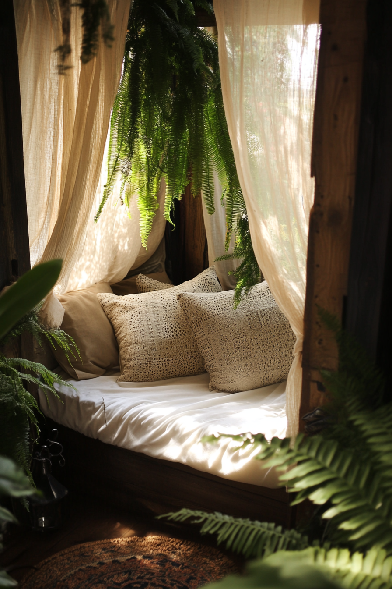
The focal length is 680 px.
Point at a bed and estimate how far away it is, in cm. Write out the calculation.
Position in the image: (177, 408)
Edges: (113, 502), (263, 284)
Apparent size = √((263 - 113)² + (502 - 284)²) = 265 px
Physical size ≈ 109.5 cm
Distance = focal length × physical size / apparent size = 680 × 109.5 / 265 = 281.0 cm
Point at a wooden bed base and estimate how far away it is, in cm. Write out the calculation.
Position in the image: (162, 482)
Edges: (64, 457), (294, 513)
Apparent size = √((294 - 64)² + (513 - 457)²) = 237 px
Physical size ≈ 94.5 cm
Distance = focal length × physical size / apparent size = 680 × 94.5 / 237 = 271.1 cm
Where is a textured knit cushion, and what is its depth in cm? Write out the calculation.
Position in the image: (156, 331)
Edges: (124, 381), (211, 267)
Apparent size = √((211 - 124)² + (381 - 267)²) = 143 px
Physical size ≈ 64.9 cm
Distance = focal length × physical size / apparent size = 680 × 64.9 / 143 = 308.6 cm
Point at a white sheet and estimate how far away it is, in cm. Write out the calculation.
Position in the image: (175, 420)
Edges: (39, 399), (282, 436)
Apparent size = √((282 - 39)² + (436 - 399)²) = 246 px
Physical size ≈ 98.9 cm
Distance = focal length × physical size / apparent size = 680 × 98.9 / 246 = 273.4 cm
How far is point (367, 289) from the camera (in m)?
2.07
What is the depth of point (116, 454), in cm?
279.8
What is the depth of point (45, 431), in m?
2.99
